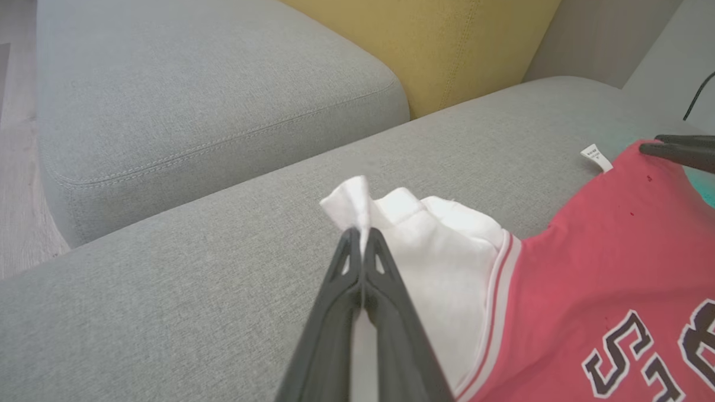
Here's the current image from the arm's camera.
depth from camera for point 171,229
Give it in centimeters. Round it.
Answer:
Looks like 24 cm.
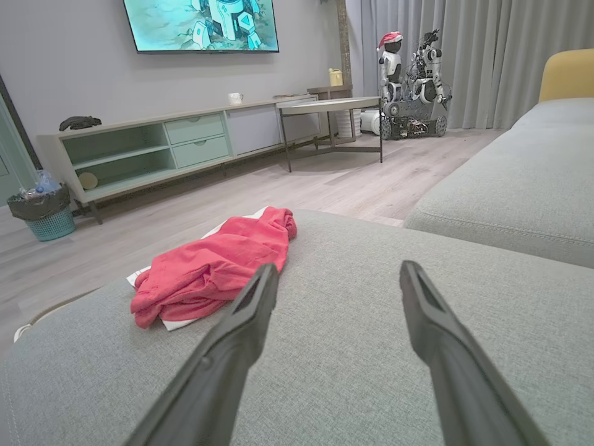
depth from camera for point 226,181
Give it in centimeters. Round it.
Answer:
Looks like 245 cm.
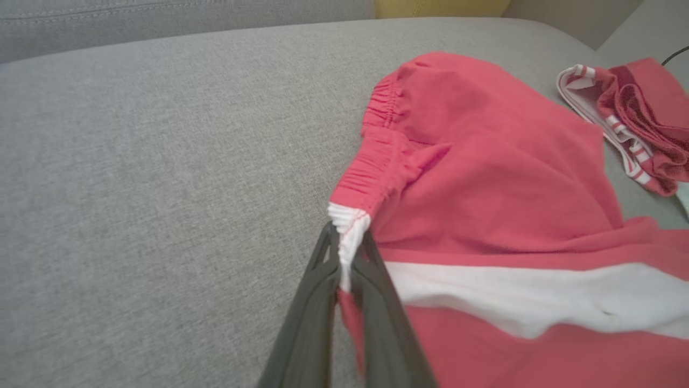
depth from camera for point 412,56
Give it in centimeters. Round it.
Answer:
Looks like 24 cm.
